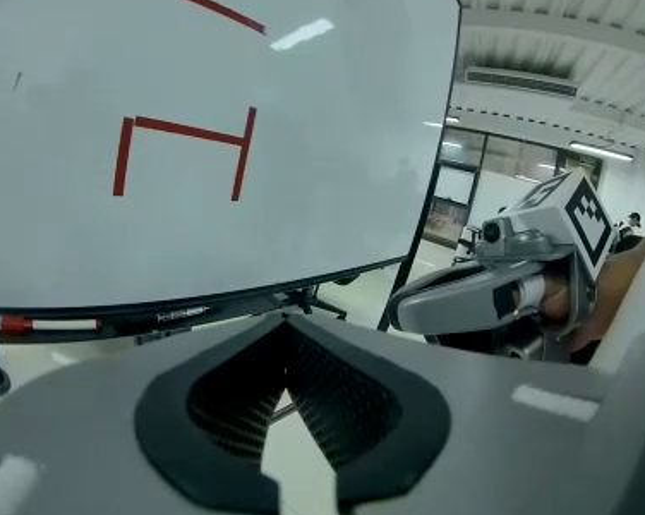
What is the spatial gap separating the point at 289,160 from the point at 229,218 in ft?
0.40

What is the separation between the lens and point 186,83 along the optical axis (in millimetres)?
203

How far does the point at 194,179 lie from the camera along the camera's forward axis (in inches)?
10.29

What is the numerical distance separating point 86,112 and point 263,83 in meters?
0.20

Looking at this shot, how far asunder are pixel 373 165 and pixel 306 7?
32.1cm

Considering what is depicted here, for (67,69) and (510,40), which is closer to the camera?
(67,69)

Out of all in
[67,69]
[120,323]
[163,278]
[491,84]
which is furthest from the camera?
[491,84]

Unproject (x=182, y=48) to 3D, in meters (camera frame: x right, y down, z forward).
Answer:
(-0.140, -0.206, 0.181)

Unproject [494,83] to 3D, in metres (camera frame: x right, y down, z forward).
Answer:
(2.146, -1.914, 2.374)

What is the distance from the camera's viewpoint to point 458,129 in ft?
12.46

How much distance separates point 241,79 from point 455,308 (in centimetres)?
30.6

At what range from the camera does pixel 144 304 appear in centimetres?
28.0

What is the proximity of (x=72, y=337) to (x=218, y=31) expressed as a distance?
1.202 feet

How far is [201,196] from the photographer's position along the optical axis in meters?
0.28

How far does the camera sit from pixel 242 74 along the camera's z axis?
0.24m

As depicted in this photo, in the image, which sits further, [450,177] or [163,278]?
[450,177]

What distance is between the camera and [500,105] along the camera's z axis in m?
3.04

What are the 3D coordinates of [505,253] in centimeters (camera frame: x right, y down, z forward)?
(14.9, 0.3, 19.7)

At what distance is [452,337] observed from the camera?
7.60 inches

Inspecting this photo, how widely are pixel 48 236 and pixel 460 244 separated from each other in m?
3.97

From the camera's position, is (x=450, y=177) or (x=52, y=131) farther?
(x=450, y=177)

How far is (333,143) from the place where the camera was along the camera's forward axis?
0.40 meters

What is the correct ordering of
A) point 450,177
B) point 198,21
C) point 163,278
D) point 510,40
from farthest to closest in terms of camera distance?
point 450,177 > point 510,40 > point 163,278 > point 198,21
